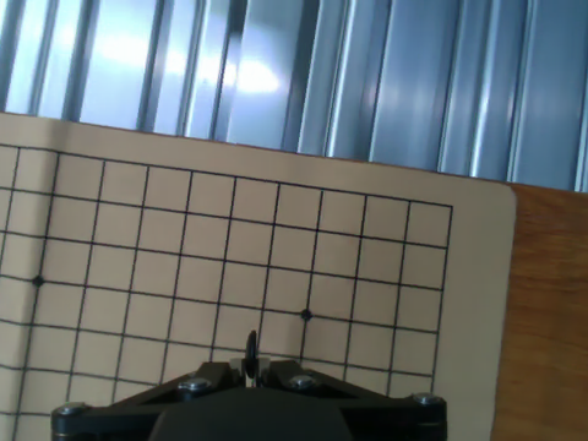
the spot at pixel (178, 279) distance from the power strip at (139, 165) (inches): not in the image
the spot at pixel (551, 96) z distance from camera (inches): 12.7
the spot at pixel (322, 118) ↔ the spot at pixel (461, 41) distance (inches): 3.5
distance camera to the board at (170, 245) (inches): 11.5
